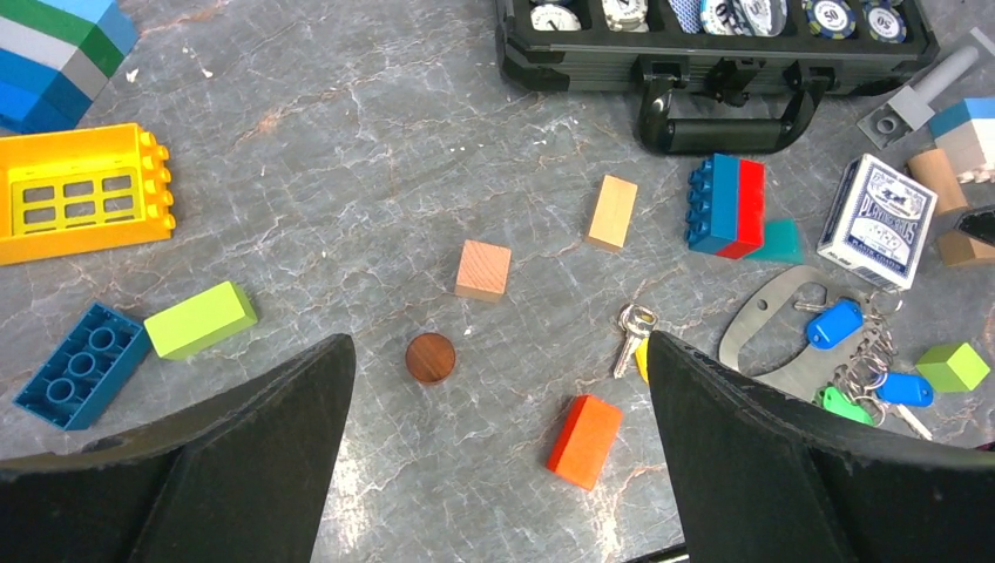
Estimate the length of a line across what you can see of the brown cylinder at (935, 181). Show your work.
Real size ≈ 5.1 cm
Opposite edges: (923, 152), (949, 211)
Size in pixels = √((949 - 923)² + (211 - 152)²) = 64 px
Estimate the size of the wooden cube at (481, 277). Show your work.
Real size ≈ 3.4 cm
Opposite edges: (478, 298), (488, 244)
Size in pixels = √((488 - 478)² + (298 - 244)²) = 55 px
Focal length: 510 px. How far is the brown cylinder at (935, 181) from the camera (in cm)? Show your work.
Distance from the camera = focal length · real size / size in pixels = 510 · 5.1 / 64 = 40.6 cm
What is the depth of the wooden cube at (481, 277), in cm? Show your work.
Distance from the camera = focal length · real size / size in pixels = 510 · 3.4 / 55 = 31.5 cm
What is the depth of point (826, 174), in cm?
40.2
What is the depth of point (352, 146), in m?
0.351
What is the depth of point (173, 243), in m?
0.317
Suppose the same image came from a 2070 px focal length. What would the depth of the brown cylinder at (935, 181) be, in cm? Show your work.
Distance from the camera = focal length · real size / size in pixels = 2070 · 5.1 / 64 = 165.0 cm
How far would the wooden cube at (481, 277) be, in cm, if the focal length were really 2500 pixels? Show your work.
Distance from the camera = focal length · real size / size in pixels = 2500 · 3.4 / 55 = 154.5 cm
